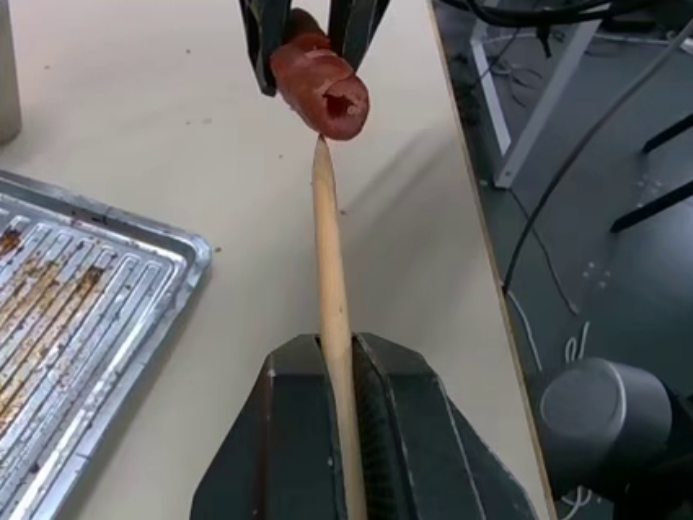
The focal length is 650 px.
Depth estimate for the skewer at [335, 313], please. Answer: 10.4cm
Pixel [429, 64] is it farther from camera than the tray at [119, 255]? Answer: Yes
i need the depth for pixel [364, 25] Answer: 21.2cm
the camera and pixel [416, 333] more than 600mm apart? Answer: No
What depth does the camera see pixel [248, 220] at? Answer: 35.8cm
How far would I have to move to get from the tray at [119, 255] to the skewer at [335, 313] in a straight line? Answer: 24.4cm
